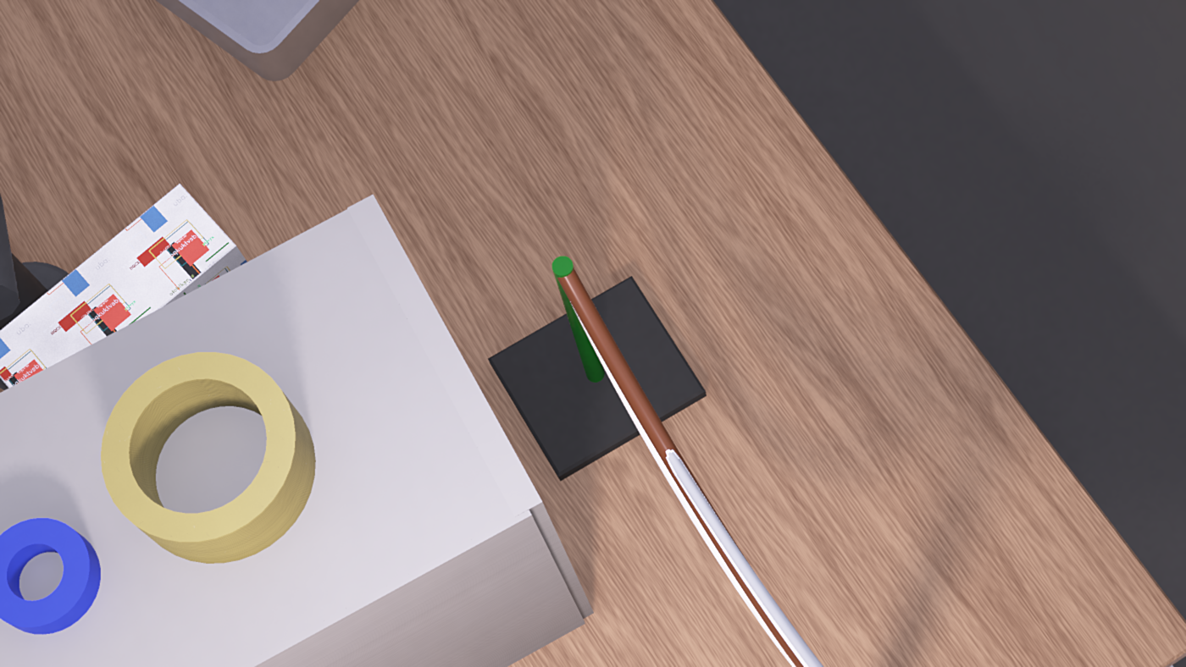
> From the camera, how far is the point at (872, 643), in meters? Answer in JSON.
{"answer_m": 1.35}
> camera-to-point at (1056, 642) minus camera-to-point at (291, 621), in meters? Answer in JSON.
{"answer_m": 0.23}
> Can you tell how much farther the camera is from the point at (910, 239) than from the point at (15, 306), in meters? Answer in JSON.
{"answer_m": 0.78}
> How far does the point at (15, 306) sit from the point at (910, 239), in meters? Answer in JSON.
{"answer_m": 1.06}
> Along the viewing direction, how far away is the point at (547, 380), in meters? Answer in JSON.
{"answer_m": 1.42}
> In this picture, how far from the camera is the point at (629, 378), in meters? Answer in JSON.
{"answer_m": 1.24}
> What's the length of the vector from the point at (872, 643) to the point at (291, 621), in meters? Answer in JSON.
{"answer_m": 0.43}
